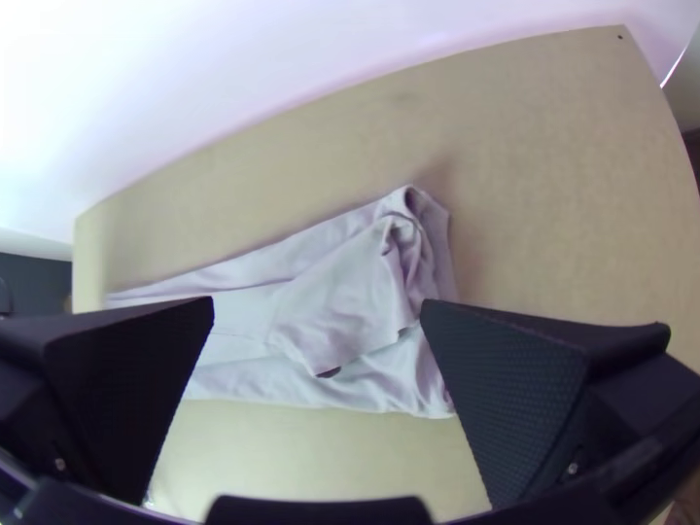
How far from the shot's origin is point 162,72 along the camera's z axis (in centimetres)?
29.5

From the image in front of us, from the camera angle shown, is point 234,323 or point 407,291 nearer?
point 407,291

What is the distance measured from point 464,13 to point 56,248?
1.603 meters

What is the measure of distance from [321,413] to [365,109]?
0.348 m

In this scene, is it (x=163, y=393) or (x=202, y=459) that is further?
(x=202, y=459)

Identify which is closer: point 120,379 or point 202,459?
point 120,379

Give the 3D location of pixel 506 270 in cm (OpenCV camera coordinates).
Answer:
(14.3, 1.1, 28.4)

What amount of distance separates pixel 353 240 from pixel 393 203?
0.172 feet

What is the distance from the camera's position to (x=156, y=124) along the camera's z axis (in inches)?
15.53

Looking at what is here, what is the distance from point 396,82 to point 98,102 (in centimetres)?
38.6

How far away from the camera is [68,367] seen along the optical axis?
0.042 meters

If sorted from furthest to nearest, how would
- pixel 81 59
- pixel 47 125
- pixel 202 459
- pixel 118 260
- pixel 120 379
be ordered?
1. pixel 118 260
2. pixel 202 459
3. pixel 47 125
4. pixel 81 59
5. pixel 120 379

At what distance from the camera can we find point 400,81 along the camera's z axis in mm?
333

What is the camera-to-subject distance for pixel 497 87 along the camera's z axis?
287 mm

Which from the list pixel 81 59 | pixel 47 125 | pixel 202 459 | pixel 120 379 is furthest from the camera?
pixel 202 459

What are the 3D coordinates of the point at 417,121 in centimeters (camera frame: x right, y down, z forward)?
(7.3, -14.6, 32.4)

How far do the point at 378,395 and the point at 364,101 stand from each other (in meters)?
0.314

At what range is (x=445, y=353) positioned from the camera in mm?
98

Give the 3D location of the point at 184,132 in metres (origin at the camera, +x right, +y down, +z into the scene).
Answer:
(-0.245, -0.190, 0.426)

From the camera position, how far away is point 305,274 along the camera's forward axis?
35.1 cm

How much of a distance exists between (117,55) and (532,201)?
1.495ft

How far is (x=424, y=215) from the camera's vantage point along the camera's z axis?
29.9cm

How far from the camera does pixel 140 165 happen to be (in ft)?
1.637
